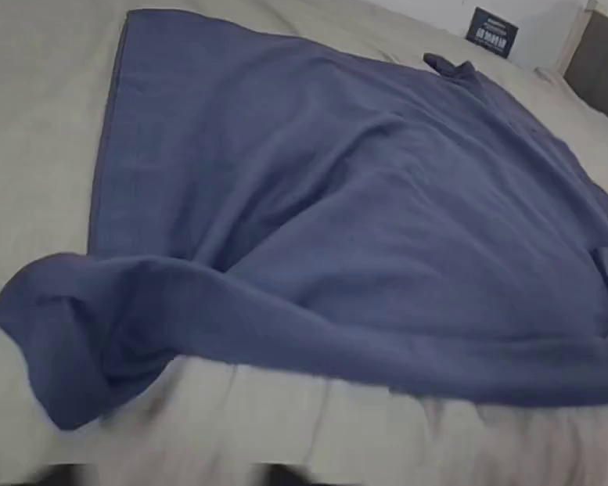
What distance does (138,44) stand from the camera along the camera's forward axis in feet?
1.23

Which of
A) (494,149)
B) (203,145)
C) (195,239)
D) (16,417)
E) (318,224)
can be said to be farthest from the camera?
(494,149)

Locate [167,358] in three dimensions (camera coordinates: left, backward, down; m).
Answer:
(0.052, -0.163, 0.045)

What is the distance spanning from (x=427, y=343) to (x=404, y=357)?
2.2cm

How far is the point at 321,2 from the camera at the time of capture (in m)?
0.83

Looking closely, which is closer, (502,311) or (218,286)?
(218,286)

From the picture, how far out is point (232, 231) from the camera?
225 millimetres

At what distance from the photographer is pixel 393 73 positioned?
1.784ft

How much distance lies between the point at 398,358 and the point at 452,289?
0.07 metres

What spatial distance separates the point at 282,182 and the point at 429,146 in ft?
0.65

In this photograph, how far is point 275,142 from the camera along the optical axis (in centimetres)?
29.9

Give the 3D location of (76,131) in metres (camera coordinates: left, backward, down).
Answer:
(0.140, -0.251, -0.074)

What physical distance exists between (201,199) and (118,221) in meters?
0.05

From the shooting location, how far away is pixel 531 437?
22.1cm

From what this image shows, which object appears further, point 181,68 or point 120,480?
point 181,68

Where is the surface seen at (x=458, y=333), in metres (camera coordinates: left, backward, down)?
(-0.086, -0.235, 0.047)

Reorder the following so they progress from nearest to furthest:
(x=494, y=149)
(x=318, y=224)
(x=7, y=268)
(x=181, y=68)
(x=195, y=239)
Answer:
(x=7, y=268) < (x=195, y=239) < (x=318, y=224) < (x=181, y=68) < (x=494, y=149)

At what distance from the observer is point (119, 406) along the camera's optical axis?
0.477ft

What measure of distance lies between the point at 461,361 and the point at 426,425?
41 mm

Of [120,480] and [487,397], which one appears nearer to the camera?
[120,480]

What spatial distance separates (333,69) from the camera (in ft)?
1.56

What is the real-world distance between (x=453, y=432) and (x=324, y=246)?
0.374ft

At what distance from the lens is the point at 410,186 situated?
32.2 cm
